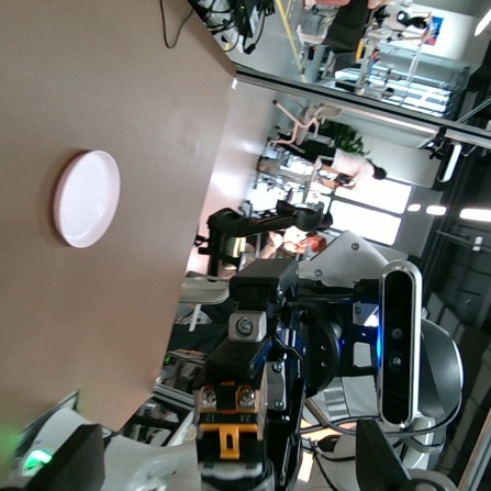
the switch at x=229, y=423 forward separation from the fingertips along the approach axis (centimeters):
6
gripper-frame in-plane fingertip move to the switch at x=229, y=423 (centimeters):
1 left and 3 down
